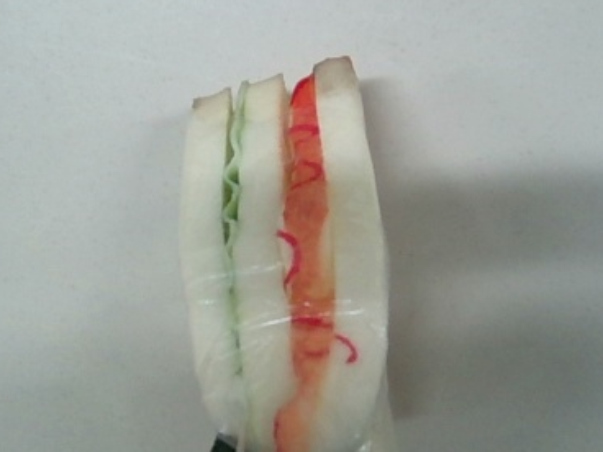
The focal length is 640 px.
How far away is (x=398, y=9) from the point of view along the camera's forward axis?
20.2 centimetres

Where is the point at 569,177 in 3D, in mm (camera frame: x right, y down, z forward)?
(90, -16, 207)

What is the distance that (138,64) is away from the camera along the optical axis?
214 mm

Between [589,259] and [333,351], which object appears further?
[589,259]

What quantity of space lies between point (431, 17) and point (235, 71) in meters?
0.066

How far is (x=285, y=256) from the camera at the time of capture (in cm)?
15.2

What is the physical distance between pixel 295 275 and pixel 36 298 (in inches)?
5.05

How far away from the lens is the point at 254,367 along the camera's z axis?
0.138m

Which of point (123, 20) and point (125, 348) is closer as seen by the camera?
point (123, 20)

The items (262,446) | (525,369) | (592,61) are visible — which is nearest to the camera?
(262,446)

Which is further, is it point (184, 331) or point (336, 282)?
point (184, 331)

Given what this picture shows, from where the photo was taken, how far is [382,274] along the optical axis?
0.147 metres

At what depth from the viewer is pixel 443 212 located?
0.214 m

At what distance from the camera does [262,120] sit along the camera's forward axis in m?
0.174

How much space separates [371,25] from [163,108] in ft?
0.244

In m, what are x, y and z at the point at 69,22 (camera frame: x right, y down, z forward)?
(-0.076, -0.067, 0.213)

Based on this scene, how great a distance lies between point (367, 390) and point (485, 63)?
0.121 meters

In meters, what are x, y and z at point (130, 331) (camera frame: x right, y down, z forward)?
(-0.062, 0.038, 0.234)

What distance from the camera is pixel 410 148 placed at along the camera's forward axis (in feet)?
0.691

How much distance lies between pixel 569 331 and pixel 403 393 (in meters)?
0.063

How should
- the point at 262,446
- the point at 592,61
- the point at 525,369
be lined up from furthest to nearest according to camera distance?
1. the point at 525,369
2. the point at 592,61
3. the point at 262,446

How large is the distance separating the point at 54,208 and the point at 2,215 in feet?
0.063

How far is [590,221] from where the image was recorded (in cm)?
20.9
